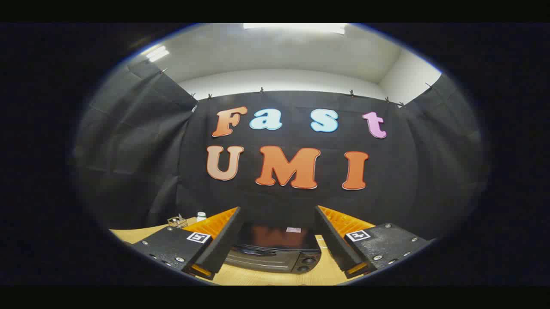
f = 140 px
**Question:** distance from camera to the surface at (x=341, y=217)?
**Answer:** 10.7 centimetres

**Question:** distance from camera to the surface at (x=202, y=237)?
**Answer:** 6.5 centimetres

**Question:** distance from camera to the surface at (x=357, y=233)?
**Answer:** 6.7 centimetres

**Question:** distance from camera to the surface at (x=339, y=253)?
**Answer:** 6.2 centimetres

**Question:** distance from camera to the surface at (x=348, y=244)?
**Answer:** 6.1 centimetres

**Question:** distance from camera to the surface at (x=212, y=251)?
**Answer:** 5.7 centimetres

